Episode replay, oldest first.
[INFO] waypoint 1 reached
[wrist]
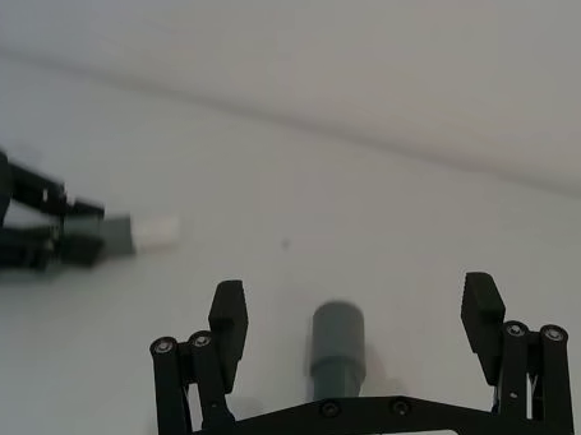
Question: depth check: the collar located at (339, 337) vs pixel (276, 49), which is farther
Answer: pixel (276, 49)

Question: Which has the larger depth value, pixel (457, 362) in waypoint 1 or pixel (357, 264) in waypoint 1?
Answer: pixel (357, 264) in waypoint 1

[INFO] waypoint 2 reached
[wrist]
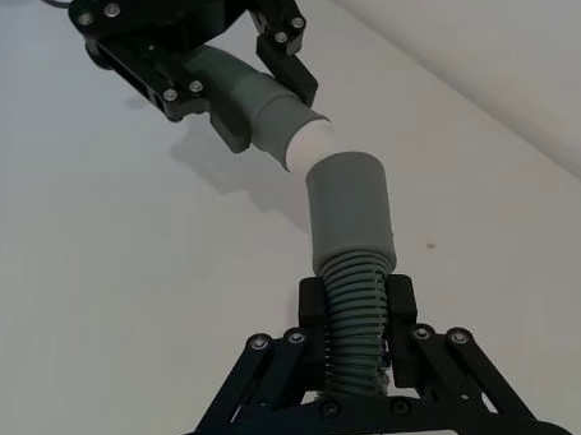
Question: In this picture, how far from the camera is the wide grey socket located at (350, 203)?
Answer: 16.6 cm

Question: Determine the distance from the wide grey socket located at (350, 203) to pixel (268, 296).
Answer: 12.8 cm

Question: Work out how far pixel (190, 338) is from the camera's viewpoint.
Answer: 26.4 cm

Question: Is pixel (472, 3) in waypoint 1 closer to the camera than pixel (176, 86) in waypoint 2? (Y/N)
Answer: N

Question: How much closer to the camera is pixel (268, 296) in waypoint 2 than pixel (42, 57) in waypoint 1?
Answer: 20.5 cm

